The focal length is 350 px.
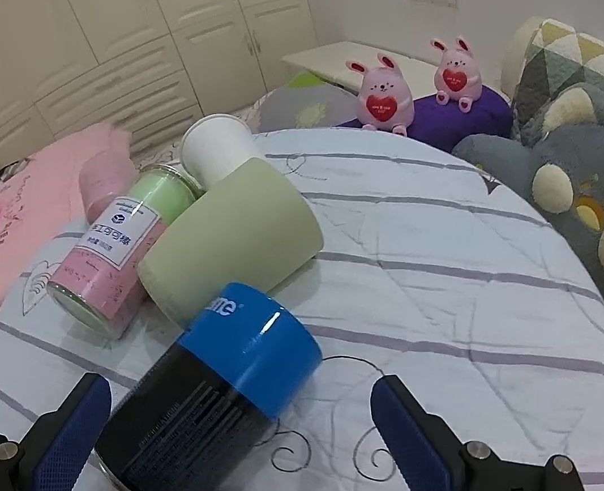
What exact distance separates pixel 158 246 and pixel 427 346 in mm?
170

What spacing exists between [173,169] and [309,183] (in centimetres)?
11.9

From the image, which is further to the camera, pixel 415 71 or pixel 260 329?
pixel 415 71

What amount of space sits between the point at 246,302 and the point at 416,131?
1.980 ft

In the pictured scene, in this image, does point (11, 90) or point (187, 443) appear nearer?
point (187, 443)

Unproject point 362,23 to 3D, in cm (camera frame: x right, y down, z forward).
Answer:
(33.3, -105.7, 141.2)

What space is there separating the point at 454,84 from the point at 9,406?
890mm

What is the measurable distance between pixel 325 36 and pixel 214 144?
183.8 centimetres

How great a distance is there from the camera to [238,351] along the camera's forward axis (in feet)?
0.46

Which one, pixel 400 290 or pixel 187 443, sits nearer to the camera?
pixel 187 443

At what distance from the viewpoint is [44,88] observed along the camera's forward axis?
1268mm

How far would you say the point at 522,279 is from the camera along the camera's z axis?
20.6 cm

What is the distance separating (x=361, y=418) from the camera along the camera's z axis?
0.540 ft

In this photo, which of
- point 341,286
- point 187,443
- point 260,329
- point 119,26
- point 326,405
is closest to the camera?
point 187,443

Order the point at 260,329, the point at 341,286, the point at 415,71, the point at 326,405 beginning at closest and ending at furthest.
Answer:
the point at 260,329
the point at 326,405
the point at 341,286
the point at 415,71

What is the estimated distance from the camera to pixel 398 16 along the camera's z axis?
1.18 m

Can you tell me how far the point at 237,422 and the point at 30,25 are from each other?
1929mm

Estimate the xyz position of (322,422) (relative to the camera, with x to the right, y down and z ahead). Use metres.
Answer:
(0.013, 0.091, 0.166)

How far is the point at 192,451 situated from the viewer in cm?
11.9

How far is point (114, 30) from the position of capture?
130.3cm

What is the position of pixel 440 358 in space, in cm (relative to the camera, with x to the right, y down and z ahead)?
(8.1, 6.1, 18.0)

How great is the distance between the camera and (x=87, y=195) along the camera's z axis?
0.943 feet

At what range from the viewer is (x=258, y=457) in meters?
0.15
